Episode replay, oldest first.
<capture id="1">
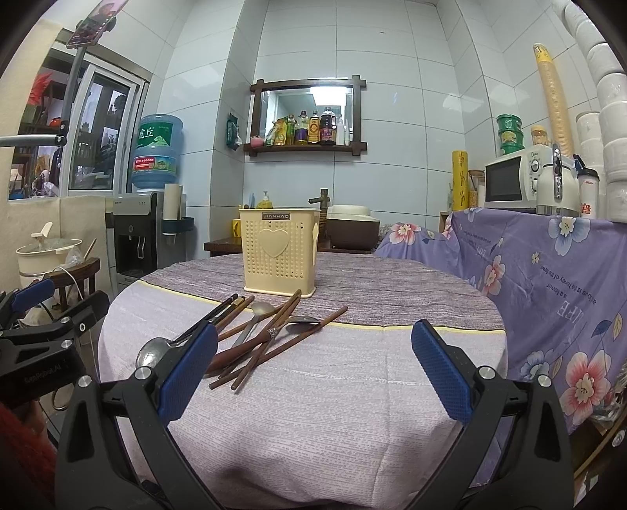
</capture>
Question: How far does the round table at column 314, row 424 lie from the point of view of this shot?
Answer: 14.5 centimetres

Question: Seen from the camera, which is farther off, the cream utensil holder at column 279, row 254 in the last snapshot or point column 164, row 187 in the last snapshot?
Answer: Point column 164, row 187 in the last snapshot

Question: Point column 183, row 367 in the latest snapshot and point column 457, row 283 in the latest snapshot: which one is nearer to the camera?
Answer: Point column 183, row 367 in the latest snapshot

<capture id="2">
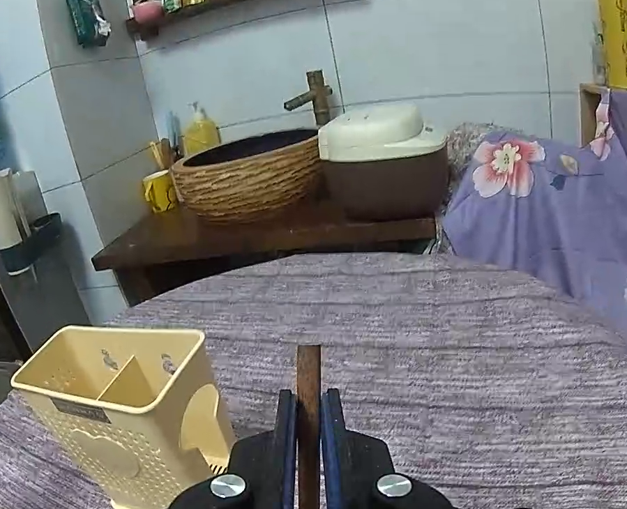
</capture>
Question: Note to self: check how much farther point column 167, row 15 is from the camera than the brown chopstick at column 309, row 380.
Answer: 91.1 centimetres

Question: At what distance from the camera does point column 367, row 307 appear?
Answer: 52.0 centimetres

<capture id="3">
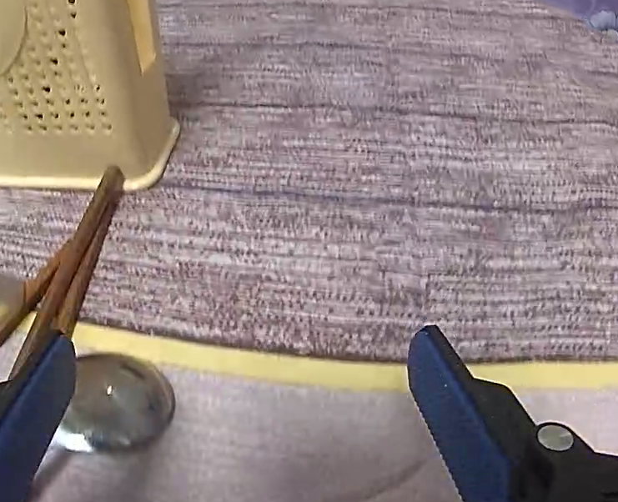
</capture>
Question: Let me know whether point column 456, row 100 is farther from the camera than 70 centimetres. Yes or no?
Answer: No

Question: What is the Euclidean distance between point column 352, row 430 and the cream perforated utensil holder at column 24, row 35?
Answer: 20.0 centimetres

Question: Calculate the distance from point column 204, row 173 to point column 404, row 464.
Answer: 16.9 centimetres

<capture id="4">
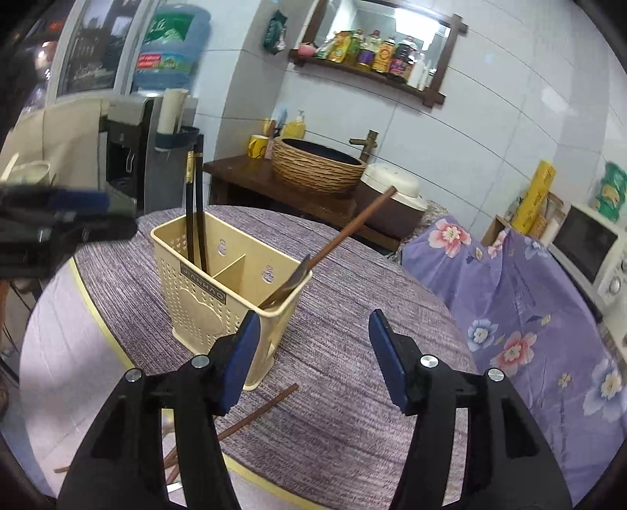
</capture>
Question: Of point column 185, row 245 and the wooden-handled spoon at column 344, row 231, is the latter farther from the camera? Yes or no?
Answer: No

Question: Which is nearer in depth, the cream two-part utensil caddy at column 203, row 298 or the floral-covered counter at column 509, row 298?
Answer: The cream two-part utensil caddy

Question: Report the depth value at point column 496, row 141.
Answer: 81.3 centimetres

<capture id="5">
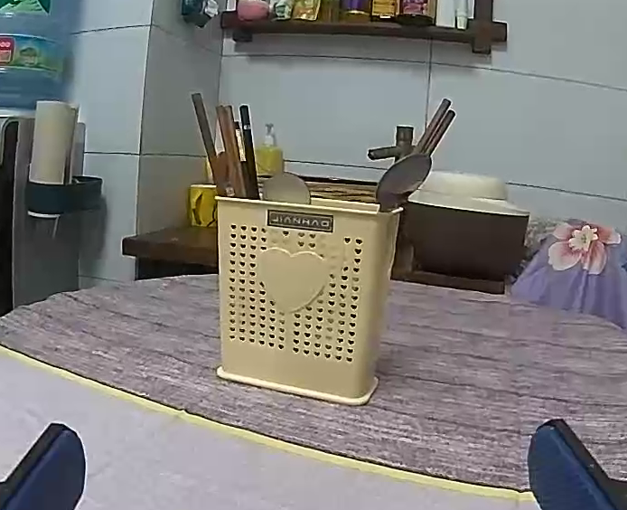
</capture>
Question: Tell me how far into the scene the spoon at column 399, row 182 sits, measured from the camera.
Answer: 43.1 centimetres

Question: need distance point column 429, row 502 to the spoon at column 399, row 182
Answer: 24.1 centimetres

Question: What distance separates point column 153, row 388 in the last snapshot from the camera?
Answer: 43.1 centimetres

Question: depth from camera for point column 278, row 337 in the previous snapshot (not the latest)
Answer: 22.8 centimetres

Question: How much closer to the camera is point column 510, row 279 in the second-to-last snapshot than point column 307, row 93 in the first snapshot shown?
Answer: 67.1 centimetres

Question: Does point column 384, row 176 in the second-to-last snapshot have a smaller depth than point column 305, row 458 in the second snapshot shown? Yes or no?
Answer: No

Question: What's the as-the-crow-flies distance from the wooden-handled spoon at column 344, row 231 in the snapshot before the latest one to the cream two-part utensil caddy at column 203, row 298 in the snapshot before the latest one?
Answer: 12.9 centimetres

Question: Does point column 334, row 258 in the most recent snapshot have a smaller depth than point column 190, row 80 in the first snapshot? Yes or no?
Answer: Yes

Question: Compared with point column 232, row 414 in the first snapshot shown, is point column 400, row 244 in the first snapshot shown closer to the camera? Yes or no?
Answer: No

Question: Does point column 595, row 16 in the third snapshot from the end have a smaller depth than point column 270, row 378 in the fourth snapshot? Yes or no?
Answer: No

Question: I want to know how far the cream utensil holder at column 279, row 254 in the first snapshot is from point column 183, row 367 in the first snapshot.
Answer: 34.9 centimetres

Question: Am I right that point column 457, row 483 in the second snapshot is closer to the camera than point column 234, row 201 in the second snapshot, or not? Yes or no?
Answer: Yes

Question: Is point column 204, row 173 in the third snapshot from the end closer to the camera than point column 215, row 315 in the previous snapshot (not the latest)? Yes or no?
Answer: No

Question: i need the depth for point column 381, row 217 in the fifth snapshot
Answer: 39.9 centimetres

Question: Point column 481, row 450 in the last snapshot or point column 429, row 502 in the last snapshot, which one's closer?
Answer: Point column 429, row 502 in the last snapshot

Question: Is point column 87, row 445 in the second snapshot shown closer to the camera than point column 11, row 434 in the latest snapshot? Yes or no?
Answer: Yes

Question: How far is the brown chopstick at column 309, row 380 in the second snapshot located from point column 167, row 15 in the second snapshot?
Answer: 122.4 centimetres

